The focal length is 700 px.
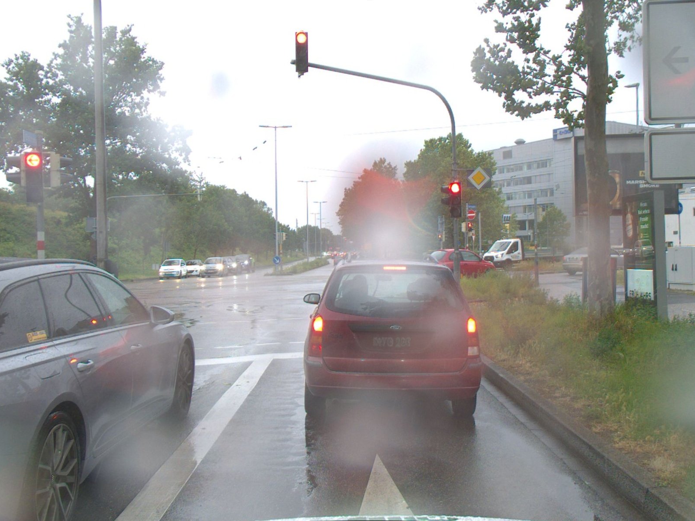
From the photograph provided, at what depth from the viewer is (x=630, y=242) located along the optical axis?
6.96m

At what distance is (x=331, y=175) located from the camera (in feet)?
20.1

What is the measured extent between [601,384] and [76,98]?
201 feet

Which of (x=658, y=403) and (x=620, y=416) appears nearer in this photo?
(x=658, y=403)

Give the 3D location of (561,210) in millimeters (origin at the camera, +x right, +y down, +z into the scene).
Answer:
(2159, -480, 6998)

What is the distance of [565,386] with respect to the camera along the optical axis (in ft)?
24.1

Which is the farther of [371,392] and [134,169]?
[134,169]

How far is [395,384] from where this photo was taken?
6.02 metres

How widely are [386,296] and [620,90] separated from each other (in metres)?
3.17

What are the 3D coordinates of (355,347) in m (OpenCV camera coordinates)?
(0.07, 0.72, 6.07)

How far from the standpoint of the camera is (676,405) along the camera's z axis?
19.6 feet

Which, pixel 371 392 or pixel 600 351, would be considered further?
pixel 600 351

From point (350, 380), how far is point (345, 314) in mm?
540

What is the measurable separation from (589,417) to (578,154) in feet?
8.27

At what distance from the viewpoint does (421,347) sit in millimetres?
6089

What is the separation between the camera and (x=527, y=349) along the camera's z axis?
9.41 metres

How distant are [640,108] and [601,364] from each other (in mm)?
2813

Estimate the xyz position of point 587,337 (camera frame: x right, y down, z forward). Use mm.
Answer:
(3452, 1062, 10005)

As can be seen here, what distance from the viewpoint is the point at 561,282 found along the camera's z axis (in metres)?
7.12

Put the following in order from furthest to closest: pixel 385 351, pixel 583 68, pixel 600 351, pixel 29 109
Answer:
pixel 29 109
pixel 600 351
pixel 583 68
pixel 385 351

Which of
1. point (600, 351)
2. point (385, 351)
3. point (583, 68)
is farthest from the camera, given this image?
point (600, 351)

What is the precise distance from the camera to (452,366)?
6.06m

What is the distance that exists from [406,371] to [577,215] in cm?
251
